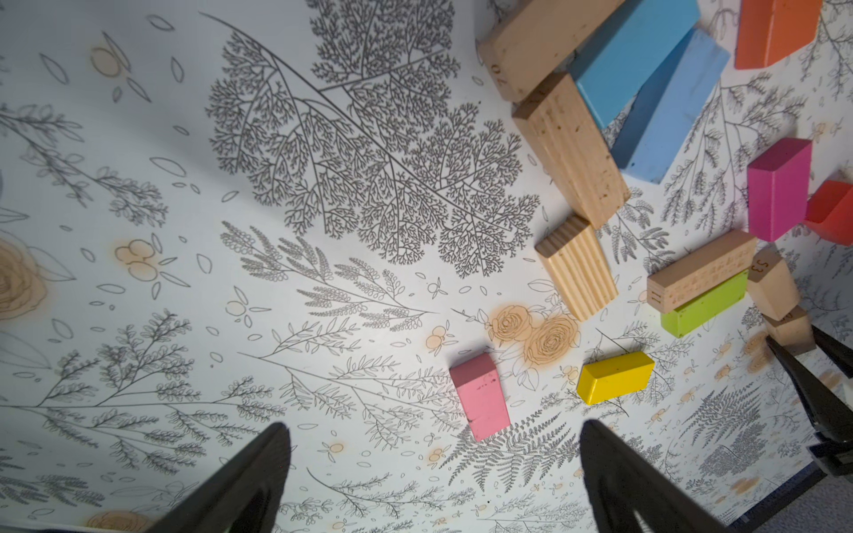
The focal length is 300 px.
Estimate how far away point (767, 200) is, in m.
0.20
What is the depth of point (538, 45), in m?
0.12
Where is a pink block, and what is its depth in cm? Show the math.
Pixel: (480, 397)
Endpoints: (461, 404), (502, 389)
Apparent size = √((502 - 461)² + (404 - 389)²) = 44 px
Actual size ≈ 2.8 cm
Distance from the camera = focal length × actual size / apparent size = 300 × 2.8 / 44 = 19.1 cm
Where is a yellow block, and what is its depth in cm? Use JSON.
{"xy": [614, 375], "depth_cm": 22.9}
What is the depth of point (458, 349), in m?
0.19
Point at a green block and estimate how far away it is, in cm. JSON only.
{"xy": [701, 307], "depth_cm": 22.1}
